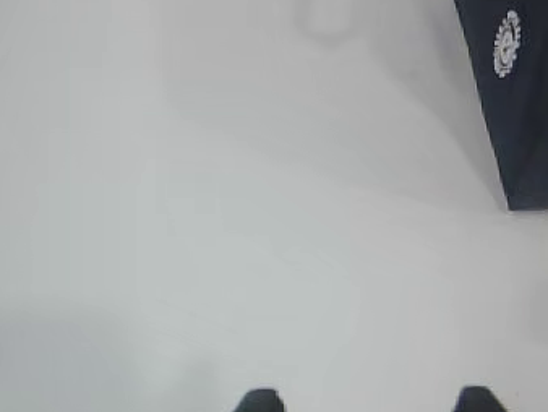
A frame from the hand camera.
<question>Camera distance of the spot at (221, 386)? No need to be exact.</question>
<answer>40 centimeters</answer>
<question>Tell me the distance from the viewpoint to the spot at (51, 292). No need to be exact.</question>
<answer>46 centimeters</answer>
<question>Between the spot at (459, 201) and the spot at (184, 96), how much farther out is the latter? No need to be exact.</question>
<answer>9 centimeters</answer>
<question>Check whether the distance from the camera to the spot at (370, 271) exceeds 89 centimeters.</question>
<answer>No</answer>
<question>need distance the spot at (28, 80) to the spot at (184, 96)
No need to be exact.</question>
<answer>11 centimeters</answer>
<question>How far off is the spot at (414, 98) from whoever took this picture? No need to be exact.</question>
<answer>50 centimeters</answer>
